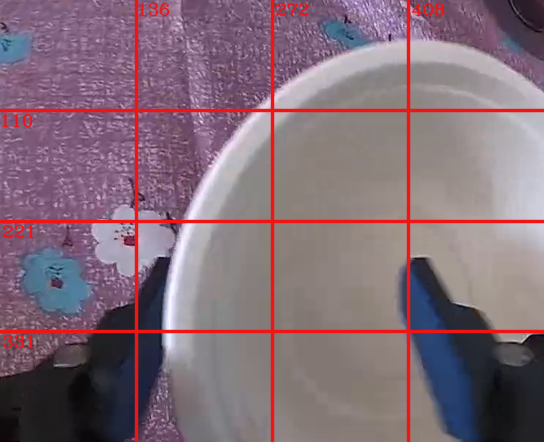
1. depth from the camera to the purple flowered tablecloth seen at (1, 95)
The photo places the purple flowered tablecloth seen at (1, 95) at a depth of 14.2 cm.
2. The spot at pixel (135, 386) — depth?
Relative to the camera, the spot at pixel (135, 386) sits at a depth of 8.3 cm.
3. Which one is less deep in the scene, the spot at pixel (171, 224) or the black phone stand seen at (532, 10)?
Between the black phone stand seen at (532, 10) and the spot at pixel (171, 224), the nearer to the camera turns out to be the spot at pixel (171, 224).
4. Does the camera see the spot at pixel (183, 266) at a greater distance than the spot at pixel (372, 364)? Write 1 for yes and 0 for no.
0
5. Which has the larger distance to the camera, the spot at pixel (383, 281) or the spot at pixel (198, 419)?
Between the spot at pixel (383, 281) and the spot at pixel (198, 419), the object deeper in the scene is the spot at pixel (383, 281).
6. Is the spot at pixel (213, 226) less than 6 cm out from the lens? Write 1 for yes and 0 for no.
0
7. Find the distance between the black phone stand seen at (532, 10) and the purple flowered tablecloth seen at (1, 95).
From the black phone stand seen at (532, 10) to the purple flowered tablecloth seen at (1, 95) it is 32.0 cm.
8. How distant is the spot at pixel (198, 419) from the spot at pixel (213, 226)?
The distance of the spot at pixel (213, 226) from the spot at pixel (198, 419) is about 4.2 cm.
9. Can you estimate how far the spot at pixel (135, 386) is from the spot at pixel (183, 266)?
The spot at pixel (183, 266) and the spot at pixel (135, 386) are 2.7 cm apart.
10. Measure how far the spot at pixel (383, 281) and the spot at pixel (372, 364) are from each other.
The Euclidean distance from the spot at pixel (383, 281) to the spot at pixel (372, 364) measures 2.9 cm.
